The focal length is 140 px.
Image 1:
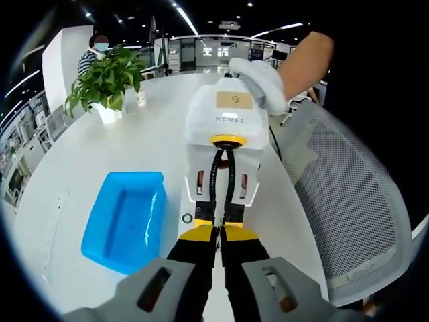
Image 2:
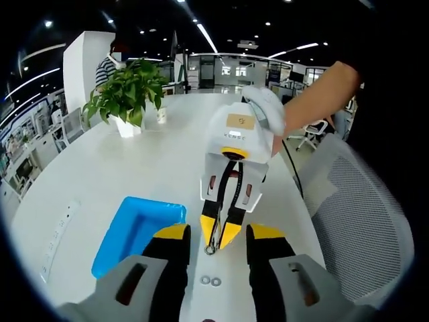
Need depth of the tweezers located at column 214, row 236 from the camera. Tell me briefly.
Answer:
Depth: 17.5 centimeters.
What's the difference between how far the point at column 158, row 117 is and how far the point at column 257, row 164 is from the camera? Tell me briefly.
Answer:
The gap is 48.0 centimeters.
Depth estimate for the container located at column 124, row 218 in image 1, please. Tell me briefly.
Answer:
20.1 centimeters.
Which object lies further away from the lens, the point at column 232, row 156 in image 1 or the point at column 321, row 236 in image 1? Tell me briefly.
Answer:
the point at column 321, row 236 in image 1
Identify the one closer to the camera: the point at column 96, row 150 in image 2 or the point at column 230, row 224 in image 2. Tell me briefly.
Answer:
The point at column 230, row 224 in image 2 is nearer.
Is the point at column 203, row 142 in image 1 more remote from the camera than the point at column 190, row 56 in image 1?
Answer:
Nope
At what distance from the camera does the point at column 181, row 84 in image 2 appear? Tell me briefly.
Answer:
I'd say 163.4 centimeters.
